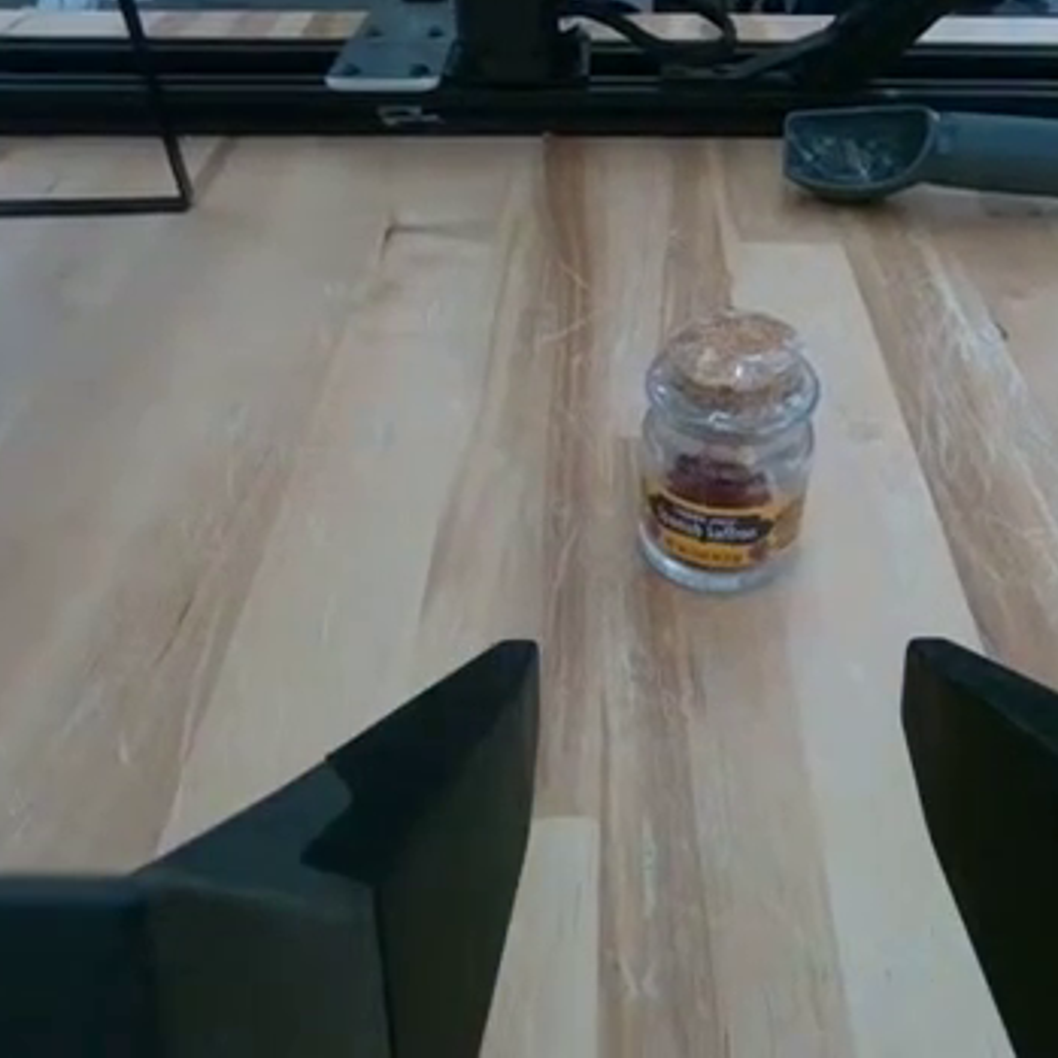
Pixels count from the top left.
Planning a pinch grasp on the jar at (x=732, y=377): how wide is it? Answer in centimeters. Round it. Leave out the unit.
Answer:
4
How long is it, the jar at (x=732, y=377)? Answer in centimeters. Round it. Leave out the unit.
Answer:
7
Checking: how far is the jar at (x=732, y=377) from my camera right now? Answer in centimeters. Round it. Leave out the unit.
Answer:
21
